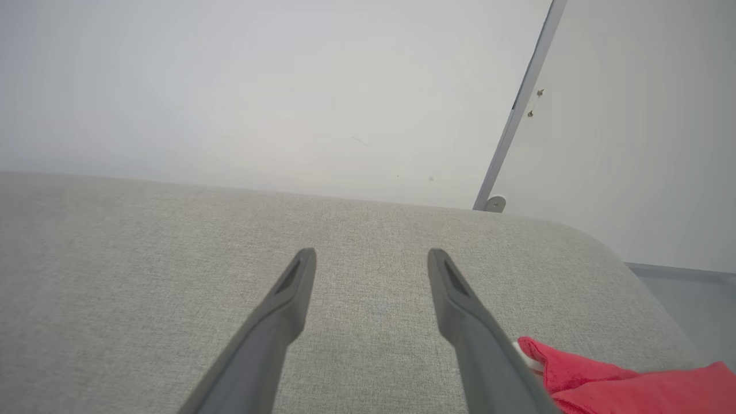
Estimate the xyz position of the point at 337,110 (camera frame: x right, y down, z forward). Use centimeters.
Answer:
(-4.9, -16.1, 47.2)

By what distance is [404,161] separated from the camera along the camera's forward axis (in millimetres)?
526

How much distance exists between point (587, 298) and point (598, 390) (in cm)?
14.9

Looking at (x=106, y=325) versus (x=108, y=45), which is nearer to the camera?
(x=106, y=325)

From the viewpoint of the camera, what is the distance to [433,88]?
45.2 centimetres

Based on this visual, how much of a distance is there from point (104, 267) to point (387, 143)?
1.350 ft

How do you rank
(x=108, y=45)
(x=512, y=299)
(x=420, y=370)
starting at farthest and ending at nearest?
(x=108, y=45)
(x=512, y=299)
(x=420, y=370)

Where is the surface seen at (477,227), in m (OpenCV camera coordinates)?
(0.134, 0.025, 0.340)

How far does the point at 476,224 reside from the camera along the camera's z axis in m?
0.344

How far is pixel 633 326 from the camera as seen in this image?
24.9 centimetres

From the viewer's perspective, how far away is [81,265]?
0.766 ft

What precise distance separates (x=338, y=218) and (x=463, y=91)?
0.304 meters

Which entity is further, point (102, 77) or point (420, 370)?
point (102, 77)

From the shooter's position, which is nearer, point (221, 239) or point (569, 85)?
point (221, 239)

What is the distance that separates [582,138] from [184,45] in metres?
0.703

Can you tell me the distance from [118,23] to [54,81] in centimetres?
17.3

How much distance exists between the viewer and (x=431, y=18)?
38.9cm

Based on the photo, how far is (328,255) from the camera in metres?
0.270

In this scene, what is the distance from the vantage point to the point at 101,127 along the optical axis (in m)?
0.485

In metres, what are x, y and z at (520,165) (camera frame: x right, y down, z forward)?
(0.308, -0.082, 0.563)

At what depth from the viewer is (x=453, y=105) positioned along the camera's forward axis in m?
0.468

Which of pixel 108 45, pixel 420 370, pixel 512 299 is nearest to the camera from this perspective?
pixel 420 370

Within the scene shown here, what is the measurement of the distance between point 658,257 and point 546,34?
697 millimetres
